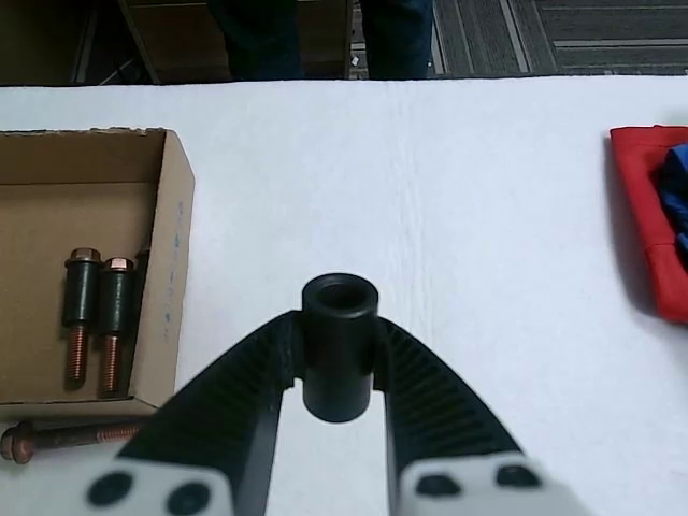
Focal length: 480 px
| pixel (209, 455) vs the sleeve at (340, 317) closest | Pixel (209, 455) |
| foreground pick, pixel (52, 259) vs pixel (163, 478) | Pixel (163, 478) |
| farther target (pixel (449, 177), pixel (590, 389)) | Pixel (449, 177) |
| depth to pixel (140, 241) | 313 millimeters |
